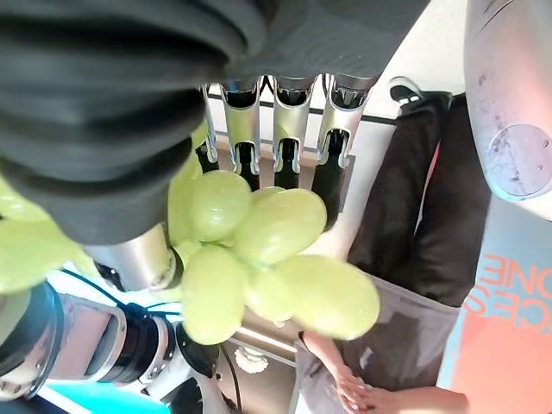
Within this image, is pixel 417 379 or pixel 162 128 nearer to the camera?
pixel 162 128

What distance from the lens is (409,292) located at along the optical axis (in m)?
0.870

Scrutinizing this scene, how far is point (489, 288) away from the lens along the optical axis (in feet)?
3.315

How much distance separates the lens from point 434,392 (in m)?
0.774

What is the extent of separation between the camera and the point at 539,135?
0.679 feet

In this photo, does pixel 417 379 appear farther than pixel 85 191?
Yes

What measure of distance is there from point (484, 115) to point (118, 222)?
1.008 feet

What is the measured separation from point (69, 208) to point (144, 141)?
27 millimetres

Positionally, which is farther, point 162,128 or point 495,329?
point 495,329

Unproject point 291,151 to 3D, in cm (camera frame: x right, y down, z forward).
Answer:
(1.3, -3.4, 13.7)

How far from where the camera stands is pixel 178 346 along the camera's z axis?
297 millimetres

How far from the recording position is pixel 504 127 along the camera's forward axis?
0.751 feet

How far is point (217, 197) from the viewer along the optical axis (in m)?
0.090

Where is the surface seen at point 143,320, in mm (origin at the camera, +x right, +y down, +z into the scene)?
(-127, 106, 286)

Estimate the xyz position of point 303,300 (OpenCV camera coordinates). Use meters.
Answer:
(0.013, 0.028, 0.093)

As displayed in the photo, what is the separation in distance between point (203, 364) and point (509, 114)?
0.375m

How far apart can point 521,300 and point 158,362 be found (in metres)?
1.251

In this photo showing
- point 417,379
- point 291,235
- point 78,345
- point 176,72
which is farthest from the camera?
point 417,379

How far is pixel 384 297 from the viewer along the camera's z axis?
0.895 meters

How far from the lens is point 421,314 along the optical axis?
2.759 ft

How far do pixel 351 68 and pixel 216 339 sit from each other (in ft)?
0.304

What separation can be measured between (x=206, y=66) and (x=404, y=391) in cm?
98.5

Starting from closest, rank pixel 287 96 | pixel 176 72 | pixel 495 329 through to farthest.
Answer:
pixel 176 72
pixel 287 96
pixel 495 329
